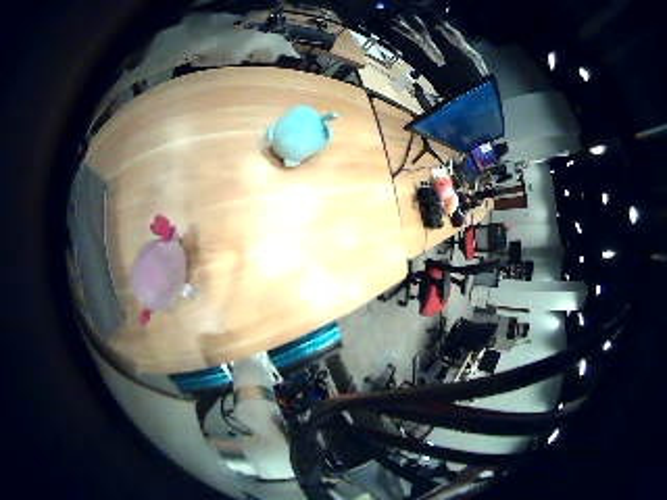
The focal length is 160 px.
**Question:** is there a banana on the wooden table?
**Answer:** no

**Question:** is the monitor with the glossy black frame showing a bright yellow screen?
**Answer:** no, the screen is blue

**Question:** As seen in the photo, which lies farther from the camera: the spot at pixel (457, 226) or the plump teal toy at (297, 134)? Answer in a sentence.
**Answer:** In terms of distance to the camera, between the spot at pixel (457, 226) and the plump teal toy at (297, 134) the larger belongs to the spot at pixel (457, 226).

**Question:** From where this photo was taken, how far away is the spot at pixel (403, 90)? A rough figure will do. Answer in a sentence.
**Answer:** From the viewpoint of this photo, the spot at pixel (403, 90) is 760 mm away.

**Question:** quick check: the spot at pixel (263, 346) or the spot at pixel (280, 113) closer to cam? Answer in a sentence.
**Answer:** When the spot at pixel (263, 346) and the spot at pixel (280, 113) are compared by distance to the camera, the closer is the spot at pixel (263, 346).

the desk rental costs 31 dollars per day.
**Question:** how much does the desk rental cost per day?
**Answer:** the desk rental costs 31 dollars per day.

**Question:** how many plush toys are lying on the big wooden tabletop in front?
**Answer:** two

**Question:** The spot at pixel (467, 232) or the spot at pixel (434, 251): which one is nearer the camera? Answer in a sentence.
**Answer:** The spot at pixel (467, 232) and the spot at pixel (434, 251) differ in depth, and the closer of them is the spot at pixel (467, 232).

